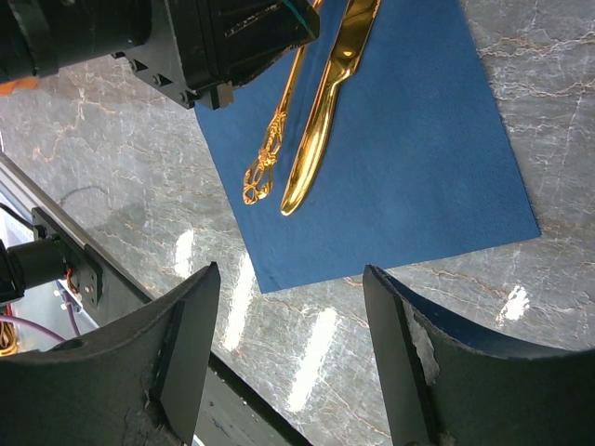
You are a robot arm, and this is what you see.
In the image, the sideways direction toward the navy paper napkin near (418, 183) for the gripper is right.
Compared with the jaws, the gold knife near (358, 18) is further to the right in the image.
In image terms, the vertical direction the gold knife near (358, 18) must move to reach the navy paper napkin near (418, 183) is down.
